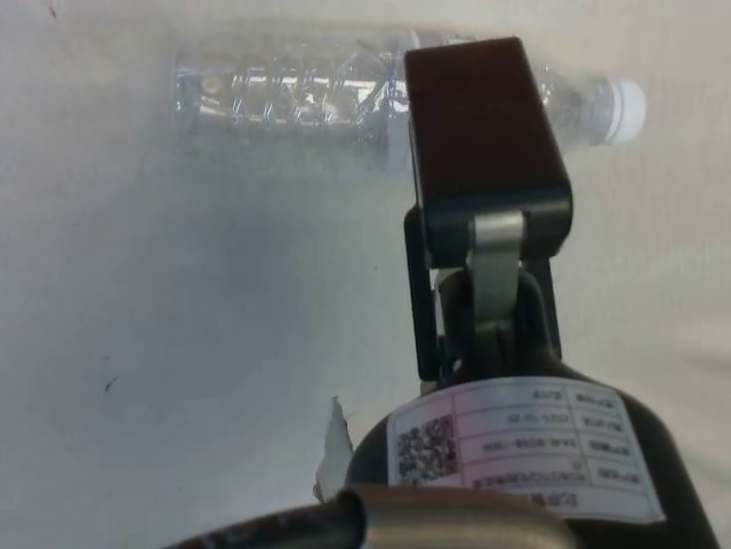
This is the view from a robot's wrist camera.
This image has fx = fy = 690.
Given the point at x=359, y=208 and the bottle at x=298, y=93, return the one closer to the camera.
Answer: bottle at x=298, y=93
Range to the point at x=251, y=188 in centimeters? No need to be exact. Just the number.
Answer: 39
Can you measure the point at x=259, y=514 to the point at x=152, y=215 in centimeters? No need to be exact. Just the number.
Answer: 30
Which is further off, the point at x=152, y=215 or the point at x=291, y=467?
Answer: point at x=291, y=467
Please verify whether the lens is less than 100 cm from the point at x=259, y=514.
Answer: Yep.
